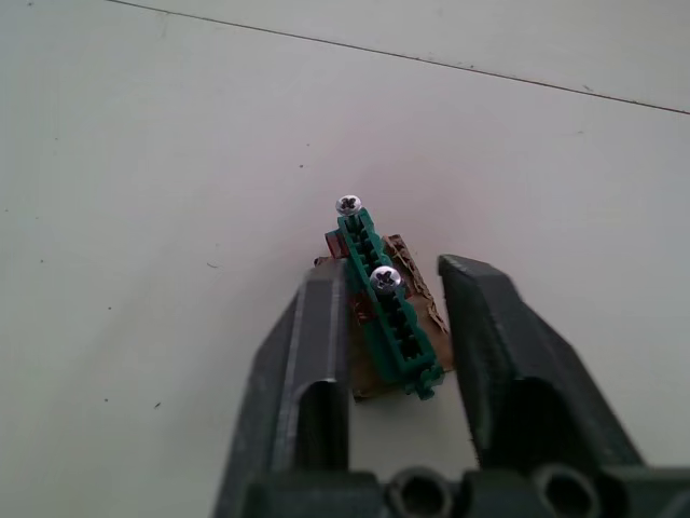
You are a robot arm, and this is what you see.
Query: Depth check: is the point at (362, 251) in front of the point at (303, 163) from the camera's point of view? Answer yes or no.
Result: Yes
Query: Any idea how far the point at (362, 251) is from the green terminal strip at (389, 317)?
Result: Around 18mm
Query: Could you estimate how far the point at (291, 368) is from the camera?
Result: Around 62mm
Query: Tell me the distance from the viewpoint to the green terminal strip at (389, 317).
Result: Around 97mm
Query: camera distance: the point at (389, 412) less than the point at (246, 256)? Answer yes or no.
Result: Yes
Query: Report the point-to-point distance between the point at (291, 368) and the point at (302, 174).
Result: Around 76mm
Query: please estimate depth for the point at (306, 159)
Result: Around 129mm
